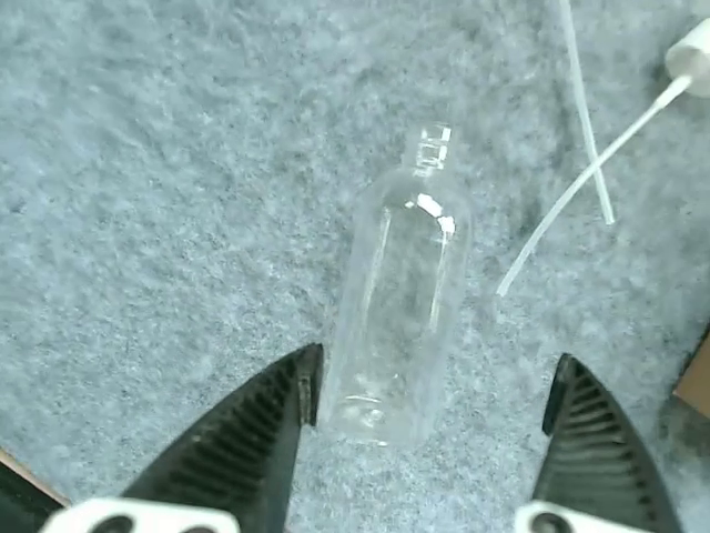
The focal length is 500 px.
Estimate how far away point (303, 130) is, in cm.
18.6
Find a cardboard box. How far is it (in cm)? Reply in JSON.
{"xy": [693, 385], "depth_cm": 20.2}
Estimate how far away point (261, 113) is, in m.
0.185
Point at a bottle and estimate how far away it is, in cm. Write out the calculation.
Position in the image: (397, 311)
Edges: (373, 441), (433, 124)
Apparent size = sqrt((433 - 373)^2 + (441 - 124)^2) = 323 px
Real size ≈ 12.9 cm
Depth = focal length * real size / apparent size = 500 * 12.9 / 323 = 20.0 cm
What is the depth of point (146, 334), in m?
0.196
